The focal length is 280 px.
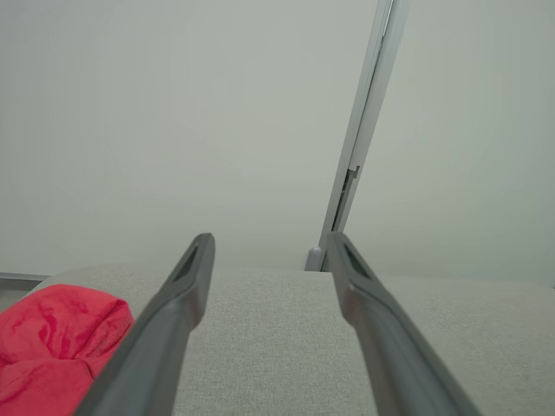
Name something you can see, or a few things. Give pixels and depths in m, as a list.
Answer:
- bench [267, 346]: 0.338 m
- grey post [366, 115]: 0.711 m

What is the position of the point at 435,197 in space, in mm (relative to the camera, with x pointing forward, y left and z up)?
(821, -461, 31)

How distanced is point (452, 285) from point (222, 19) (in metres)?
0.720

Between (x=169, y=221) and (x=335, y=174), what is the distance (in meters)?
0.468

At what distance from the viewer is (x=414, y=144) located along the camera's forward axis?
749mm

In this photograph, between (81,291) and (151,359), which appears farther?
(81,291)

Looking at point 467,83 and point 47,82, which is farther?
point 467,83

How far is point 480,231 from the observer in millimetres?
889

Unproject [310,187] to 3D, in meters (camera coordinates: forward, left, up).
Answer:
(0.774, -0.090, 0.055)

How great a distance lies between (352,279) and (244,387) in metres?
0.274

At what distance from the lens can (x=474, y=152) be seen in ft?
2.543

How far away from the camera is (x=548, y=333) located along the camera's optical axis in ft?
1.430

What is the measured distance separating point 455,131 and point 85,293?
0.867 m

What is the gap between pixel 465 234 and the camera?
0.887 m

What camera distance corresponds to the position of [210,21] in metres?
0.595

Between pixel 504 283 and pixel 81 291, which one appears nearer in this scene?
pixel 81 291

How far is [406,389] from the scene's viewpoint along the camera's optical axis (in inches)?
2.07

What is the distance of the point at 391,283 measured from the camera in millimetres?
524
